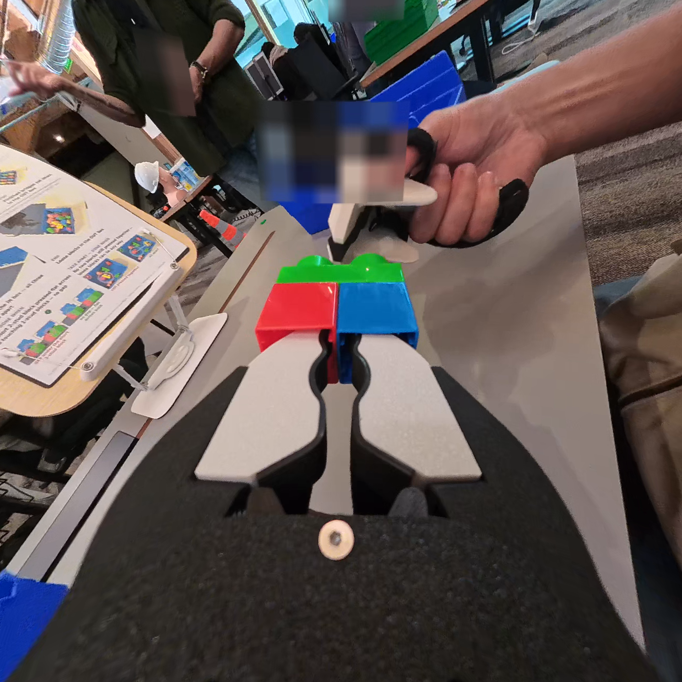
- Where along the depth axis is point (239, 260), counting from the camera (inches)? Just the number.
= 29
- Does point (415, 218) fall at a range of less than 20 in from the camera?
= Yes
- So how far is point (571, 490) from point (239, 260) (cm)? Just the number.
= 75
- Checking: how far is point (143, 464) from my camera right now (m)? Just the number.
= 0.07
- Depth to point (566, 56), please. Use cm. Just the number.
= 189
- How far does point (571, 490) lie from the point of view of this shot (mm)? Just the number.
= 156
